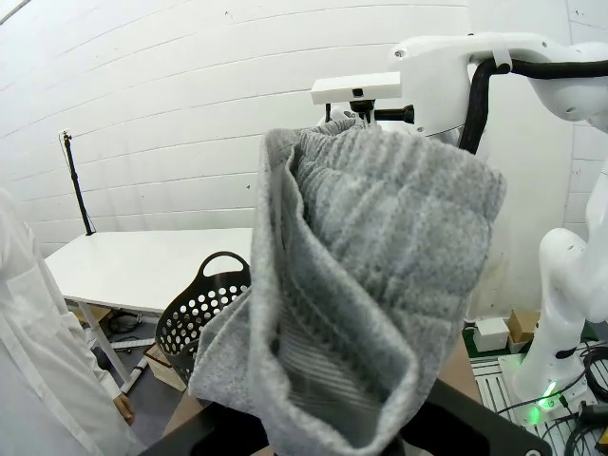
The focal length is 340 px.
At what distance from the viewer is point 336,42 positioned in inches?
57.70

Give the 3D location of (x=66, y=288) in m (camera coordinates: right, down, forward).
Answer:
(-0.913, 0.218, 1.093)

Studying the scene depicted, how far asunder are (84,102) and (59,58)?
0.41 meters

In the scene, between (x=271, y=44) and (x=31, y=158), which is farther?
(x=31, y=158)

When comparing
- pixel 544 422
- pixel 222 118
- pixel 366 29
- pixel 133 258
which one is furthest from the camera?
pixel 222 118

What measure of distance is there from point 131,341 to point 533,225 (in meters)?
2.44

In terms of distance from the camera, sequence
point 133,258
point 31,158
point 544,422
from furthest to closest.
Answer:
point 31,158 → point 133,258 → point 544,422

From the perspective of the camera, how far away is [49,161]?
188.3 cm

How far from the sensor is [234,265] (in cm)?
113.5

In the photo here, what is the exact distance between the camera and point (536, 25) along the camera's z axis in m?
1.21

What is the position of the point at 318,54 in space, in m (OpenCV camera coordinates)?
(0.077, -0.849, 1.496)

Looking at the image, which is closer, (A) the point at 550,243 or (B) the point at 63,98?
(A) the point at 550,243

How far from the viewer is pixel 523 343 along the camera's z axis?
4.462ft

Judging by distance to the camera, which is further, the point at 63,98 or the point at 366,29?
the point at 63,98

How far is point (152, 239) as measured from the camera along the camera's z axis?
1.43m

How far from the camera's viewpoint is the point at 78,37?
1.55m

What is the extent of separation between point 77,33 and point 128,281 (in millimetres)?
1670

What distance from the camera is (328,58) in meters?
1.50

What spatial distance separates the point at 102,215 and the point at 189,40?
1.23m

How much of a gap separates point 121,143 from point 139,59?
0.50 meters

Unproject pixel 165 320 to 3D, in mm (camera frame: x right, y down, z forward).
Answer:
(-246, 159, 570)

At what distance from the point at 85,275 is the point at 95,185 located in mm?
987

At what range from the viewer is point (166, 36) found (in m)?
1.53
